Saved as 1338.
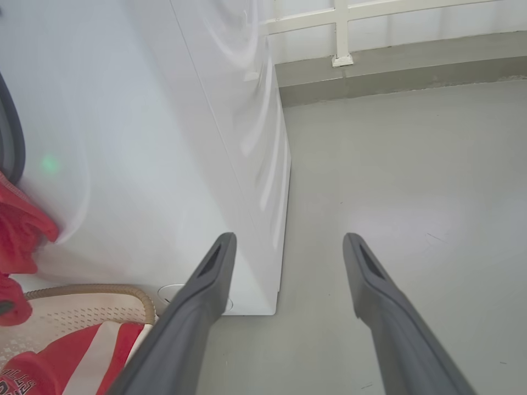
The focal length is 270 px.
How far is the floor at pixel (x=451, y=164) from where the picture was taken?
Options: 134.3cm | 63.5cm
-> 63.5cm
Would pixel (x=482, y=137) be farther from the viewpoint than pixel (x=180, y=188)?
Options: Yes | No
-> Yes
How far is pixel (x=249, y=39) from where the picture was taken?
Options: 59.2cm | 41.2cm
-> 41.2cm
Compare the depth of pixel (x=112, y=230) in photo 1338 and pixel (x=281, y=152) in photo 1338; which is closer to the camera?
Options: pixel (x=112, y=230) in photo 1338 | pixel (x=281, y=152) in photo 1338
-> pixel (x=112, y=230) in photo 1338
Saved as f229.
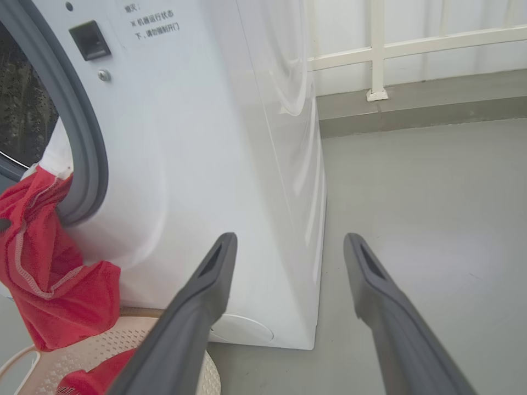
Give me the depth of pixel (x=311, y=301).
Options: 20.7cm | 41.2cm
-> 41.2cm
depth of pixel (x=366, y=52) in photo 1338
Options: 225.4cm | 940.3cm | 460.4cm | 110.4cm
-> 110.4cm
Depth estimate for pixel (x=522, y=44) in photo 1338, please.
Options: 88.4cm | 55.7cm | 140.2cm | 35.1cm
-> 88.4cm
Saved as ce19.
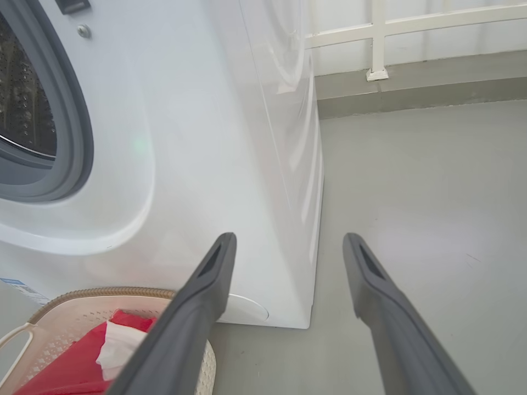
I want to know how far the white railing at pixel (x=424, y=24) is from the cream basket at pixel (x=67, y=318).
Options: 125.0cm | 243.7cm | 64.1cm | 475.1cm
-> 125.0cm
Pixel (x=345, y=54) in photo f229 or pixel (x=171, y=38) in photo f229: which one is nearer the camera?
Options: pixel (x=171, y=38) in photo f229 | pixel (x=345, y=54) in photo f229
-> pixel (x=171, y=38) in photo f229
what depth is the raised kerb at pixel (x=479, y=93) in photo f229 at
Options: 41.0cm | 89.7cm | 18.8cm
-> 89.7cm
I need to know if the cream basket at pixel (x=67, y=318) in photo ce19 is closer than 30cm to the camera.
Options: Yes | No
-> No
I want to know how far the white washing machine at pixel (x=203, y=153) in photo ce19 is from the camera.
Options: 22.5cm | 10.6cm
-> 22.5cm
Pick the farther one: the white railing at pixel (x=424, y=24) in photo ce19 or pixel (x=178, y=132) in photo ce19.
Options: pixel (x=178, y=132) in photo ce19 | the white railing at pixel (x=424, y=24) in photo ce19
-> the white railing at pixel (x=424, y=24) in photo ce19
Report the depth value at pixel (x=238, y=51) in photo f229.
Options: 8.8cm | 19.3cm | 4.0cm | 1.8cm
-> 19.3cm
